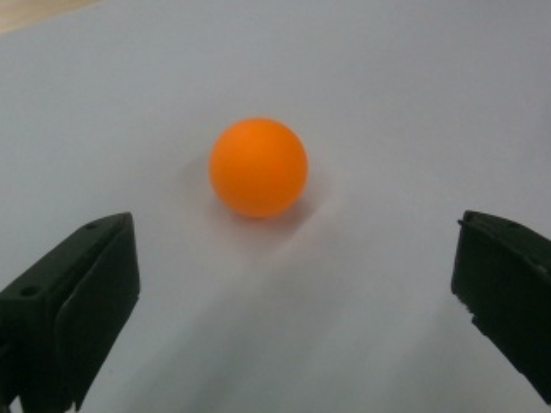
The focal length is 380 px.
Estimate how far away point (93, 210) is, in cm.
16.3
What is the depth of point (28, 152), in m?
0.180
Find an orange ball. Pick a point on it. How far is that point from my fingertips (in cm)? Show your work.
Where the fingertips would meet: at (290, 231), depth ≈ 11.4 cm
Orange ball: at (259, 166), depth ≈ 13.6 cm
Forward = object depth - fingertip depth = 13.6 - 11.4 = 2.2 cm
Right of the fingertips ≈ -0.9 cm
Down from the fingertips ≈ -2.2 cm
Total distance = √(forward² + right² + down²) = √(2.2² + (-0.9)² + (-2.2)²) = 3.2 cm
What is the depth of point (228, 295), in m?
0.142
